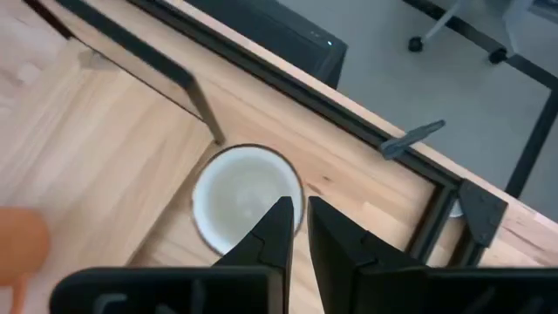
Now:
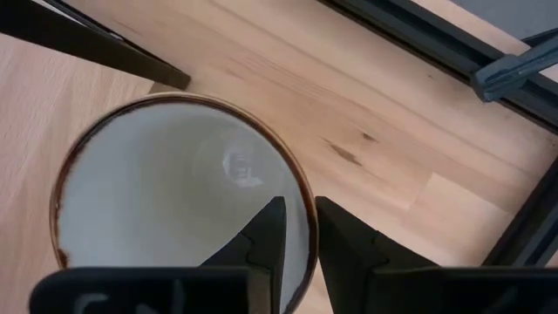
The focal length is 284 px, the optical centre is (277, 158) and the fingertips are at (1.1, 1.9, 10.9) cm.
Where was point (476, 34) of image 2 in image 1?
[378, 126]
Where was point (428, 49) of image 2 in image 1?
[355, 131]
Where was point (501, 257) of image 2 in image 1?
[408, 252]
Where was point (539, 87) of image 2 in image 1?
[411, 154]
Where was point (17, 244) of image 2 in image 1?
[108, 234]
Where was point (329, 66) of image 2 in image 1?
[304, 137]
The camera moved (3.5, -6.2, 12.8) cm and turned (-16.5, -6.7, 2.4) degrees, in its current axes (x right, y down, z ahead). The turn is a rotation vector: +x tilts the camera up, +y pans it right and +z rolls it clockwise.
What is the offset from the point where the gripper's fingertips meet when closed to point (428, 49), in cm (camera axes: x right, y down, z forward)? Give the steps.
In image 1: (355, 131)
Lens distortion: small
Corrected for the turn = (355, 131) rotated by (16.5, 6.7, -2.4) degrees = (397, 36)
Parallax in x = 397 - 428 = -31 px
Pixels from centre = 397 - 277 = 120 px
Depth = (focal length * move right - pixels from centre * move ahead) / parallax = (284 * 3.5 - 120 * 12.8) / (-31) = (994 - 1536) / (-31) = -542 / (-31) = 17.5 cm
Right of the camera: about 9.4 cm
Down from the camera: about -6.9 cm
From the fingertips = (right, down, depth) - fingertips = (9.4, -6.9, 17.5) - (1.1, 1.9, 10.9) = (8.3, -8.8, 6.6) cm
Between the fingers? no
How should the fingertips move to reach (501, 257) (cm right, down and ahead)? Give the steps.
In image 1: (408, 252)
Lens distortion: small
Corrected for the turn = (408, 252) rotated by (16.5, 6.7, -2.4) degrees = (445, 164)
Parallax in y = 164 - 257 = -93 px
Pixels from centre = 164 - 158 = 6 px
Depth = (focal length * move down - pixels from centre * move ahead) / parallax = (284 * (-6.2) - 6 * 12.8) / (-93) = (-1760.8 - 76.8) / (-93) = -1837.6 / (-93) = 19.8 cm
Right of the camera: about 15.9 cm
Down from the camera: about 7.0 cm
From the fingertips = (right, down, depth) - fingertips = (15.9, 7.0, 19.8) - (1.1, 1.9, 10.9) = (14.8, 5.1, 8.9) cm
Between the fingers? no
